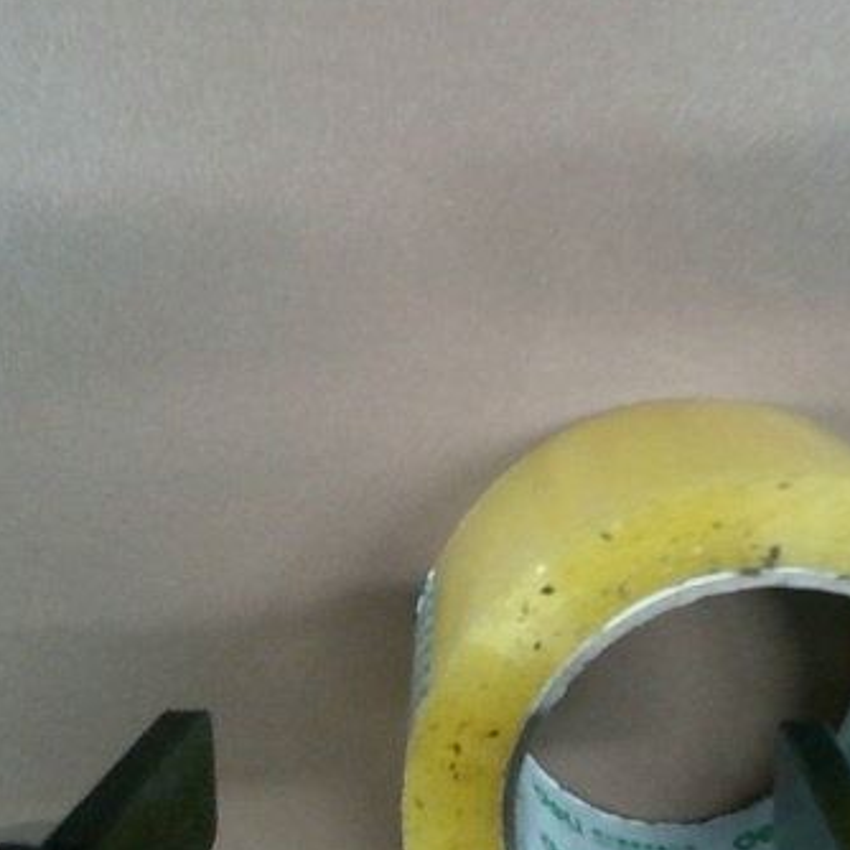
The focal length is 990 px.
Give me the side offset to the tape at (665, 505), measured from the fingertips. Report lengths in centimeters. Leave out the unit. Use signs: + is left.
-2.5
